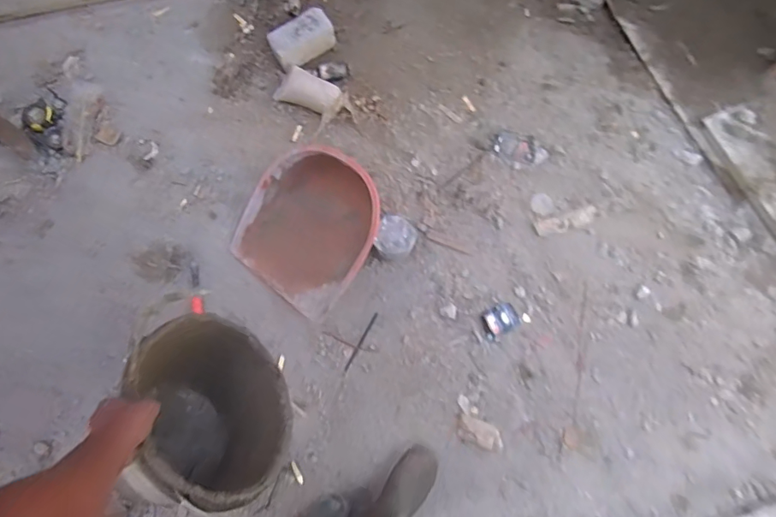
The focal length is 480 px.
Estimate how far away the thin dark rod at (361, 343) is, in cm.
129.7
